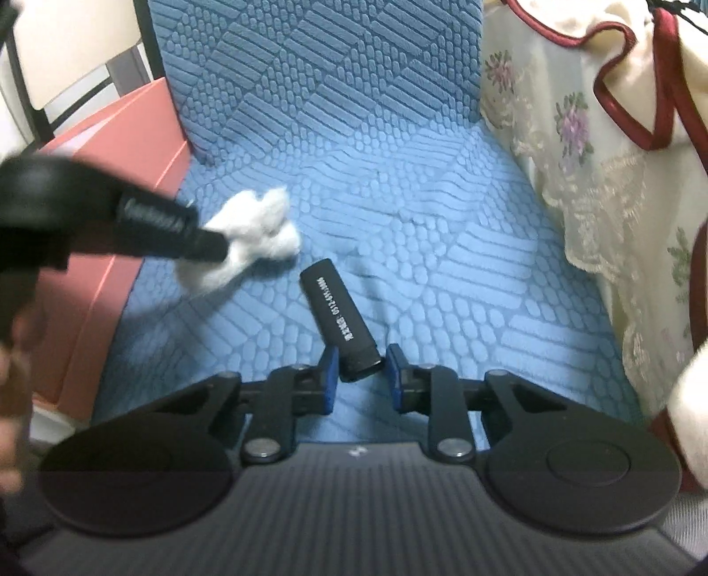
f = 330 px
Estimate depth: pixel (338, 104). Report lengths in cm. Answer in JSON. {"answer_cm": 32}
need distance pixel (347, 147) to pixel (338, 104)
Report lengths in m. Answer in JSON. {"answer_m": 0.05}
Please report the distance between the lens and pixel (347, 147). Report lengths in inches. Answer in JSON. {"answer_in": 13}
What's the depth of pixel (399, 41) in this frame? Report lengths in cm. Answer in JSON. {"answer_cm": 27}
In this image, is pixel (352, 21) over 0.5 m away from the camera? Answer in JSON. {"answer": false}
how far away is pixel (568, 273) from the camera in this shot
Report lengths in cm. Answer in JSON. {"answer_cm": 19}
